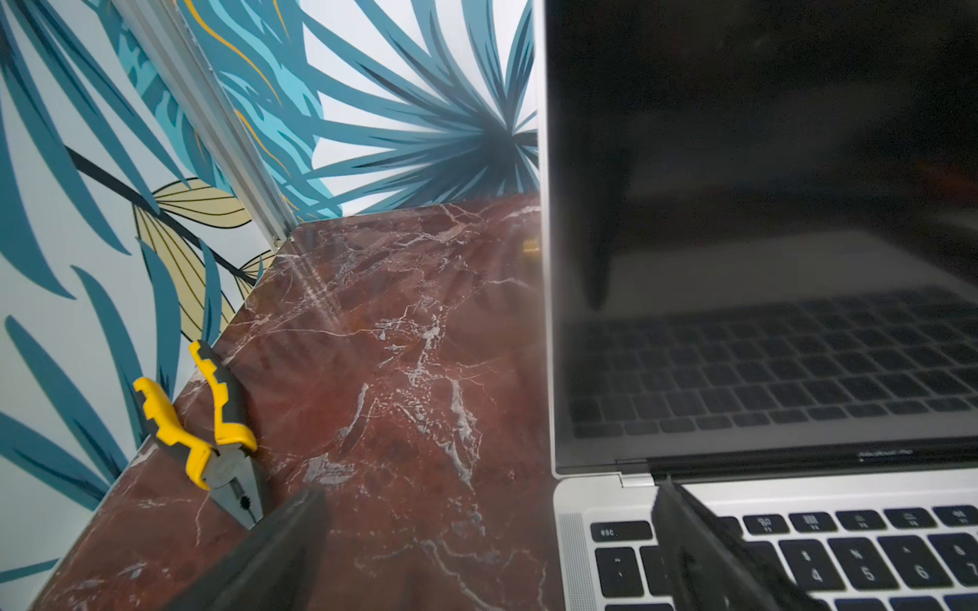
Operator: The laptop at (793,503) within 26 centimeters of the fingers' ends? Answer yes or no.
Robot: yes
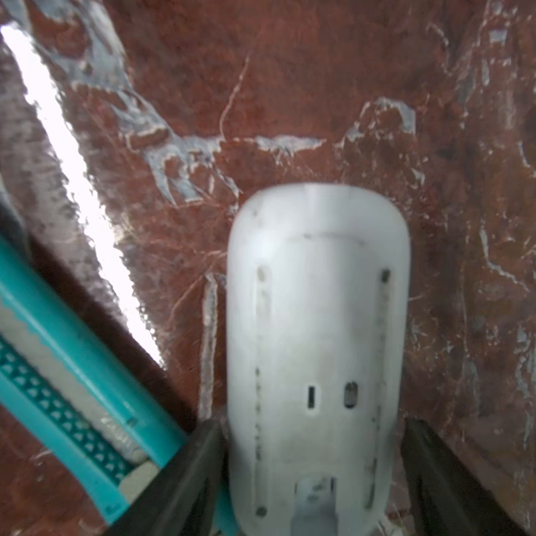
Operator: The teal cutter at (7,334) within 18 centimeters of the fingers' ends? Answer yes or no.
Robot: yes
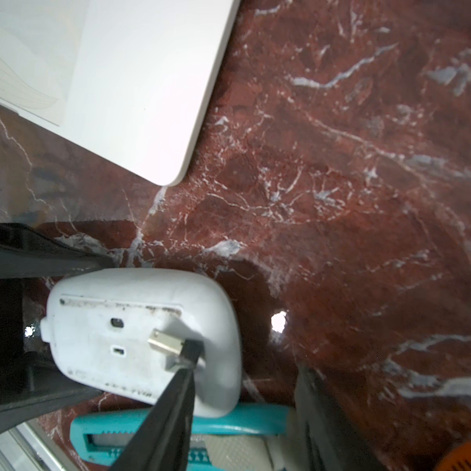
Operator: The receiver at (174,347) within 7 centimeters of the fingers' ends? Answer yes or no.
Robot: yes
